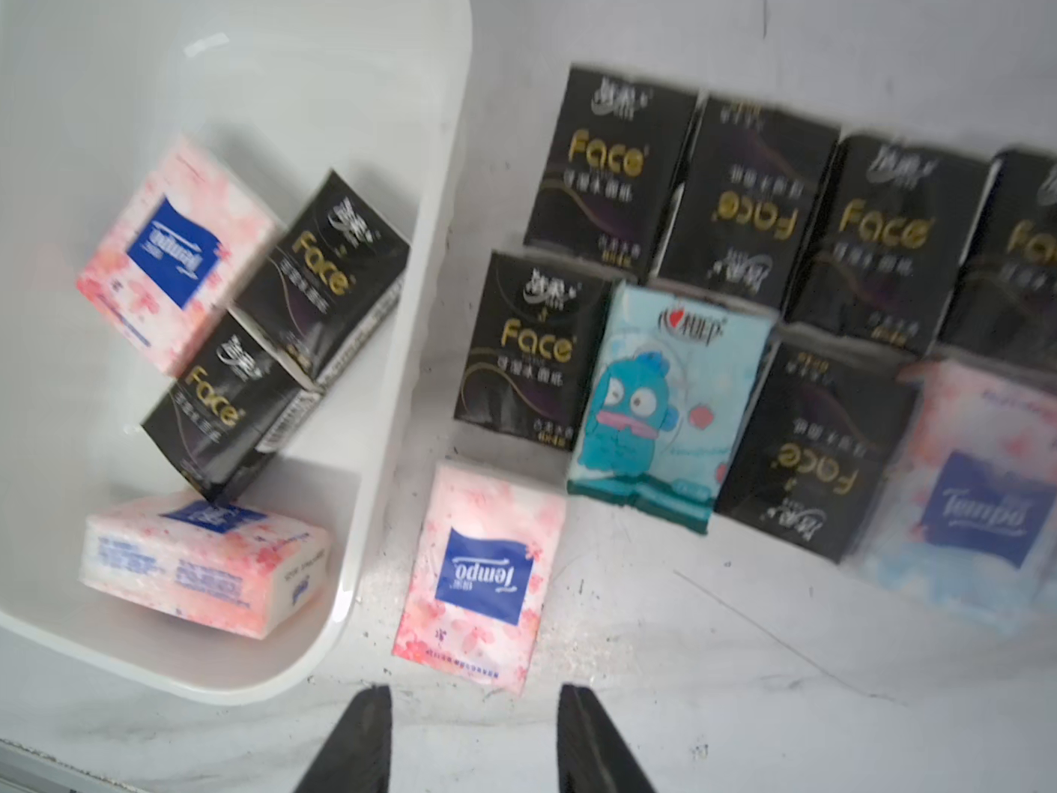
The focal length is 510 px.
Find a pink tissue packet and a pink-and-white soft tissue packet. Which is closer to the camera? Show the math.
Pink tissue packet: at (171, 264), depth ≈ 16.5 cm
Pink-and-white soft tissue packet: at (490, 524), depth ≈ 14.2 cm
Compare the depths: 14.2 < 16.5
Closer to the camera: pink-and-white soft tissue packet
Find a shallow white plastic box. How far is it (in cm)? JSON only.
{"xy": [310, 74], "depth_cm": 17.1}
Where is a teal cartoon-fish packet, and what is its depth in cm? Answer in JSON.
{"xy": [680, 355], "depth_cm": 13.6}
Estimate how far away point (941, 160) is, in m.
0.132
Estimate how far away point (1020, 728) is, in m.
0.130
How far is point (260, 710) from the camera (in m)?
0.186
